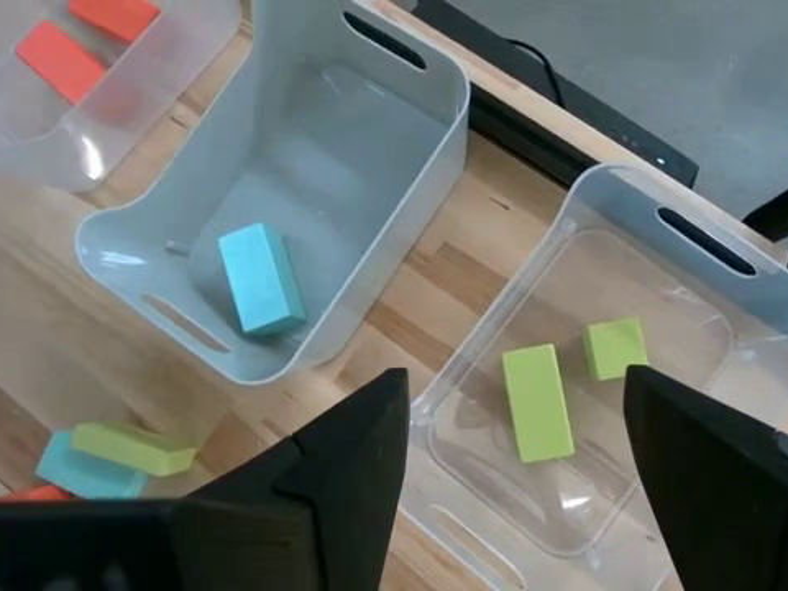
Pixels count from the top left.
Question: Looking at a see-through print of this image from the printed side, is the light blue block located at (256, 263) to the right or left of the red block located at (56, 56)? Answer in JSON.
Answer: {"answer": "right"}

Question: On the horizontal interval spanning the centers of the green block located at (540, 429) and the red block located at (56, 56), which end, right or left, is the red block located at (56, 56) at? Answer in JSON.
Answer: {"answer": "left"}

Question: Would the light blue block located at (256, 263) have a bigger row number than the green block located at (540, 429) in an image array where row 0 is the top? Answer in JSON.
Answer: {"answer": "no"}

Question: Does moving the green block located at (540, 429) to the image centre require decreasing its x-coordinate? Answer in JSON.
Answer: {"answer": "yes"}

